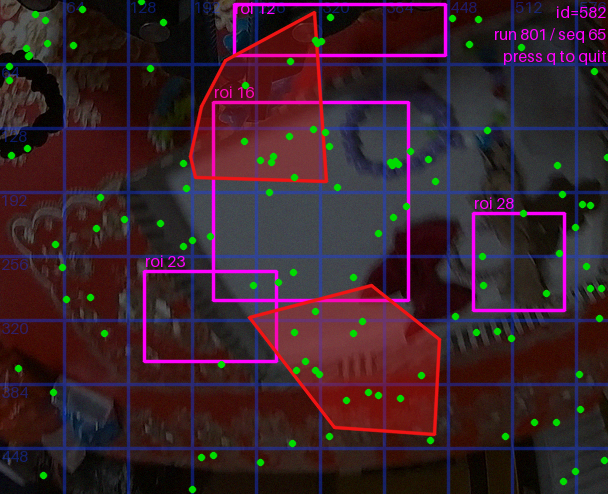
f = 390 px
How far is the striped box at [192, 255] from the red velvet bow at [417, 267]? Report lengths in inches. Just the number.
6.8

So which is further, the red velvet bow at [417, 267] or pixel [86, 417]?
pixel [86, 417]

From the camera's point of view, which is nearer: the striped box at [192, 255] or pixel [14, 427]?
striped box at [192, 255]

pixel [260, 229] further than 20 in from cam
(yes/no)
no

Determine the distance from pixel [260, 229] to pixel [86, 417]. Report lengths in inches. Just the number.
17.3

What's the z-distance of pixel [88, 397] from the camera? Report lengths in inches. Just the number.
19.5

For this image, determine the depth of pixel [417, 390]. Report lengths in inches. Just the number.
15.5

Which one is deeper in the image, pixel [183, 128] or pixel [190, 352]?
pixel [190, 352]

